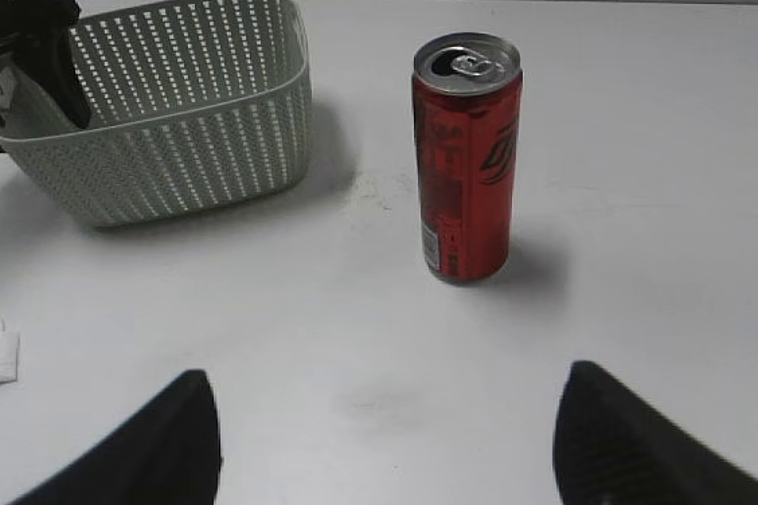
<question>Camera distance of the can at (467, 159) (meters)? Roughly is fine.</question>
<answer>0.32 meters</answer>
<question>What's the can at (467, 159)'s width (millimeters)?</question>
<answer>51 millimeters</answer>
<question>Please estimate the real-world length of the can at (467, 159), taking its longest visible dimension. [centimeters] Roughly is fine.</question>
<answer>14 centimeters</answer>
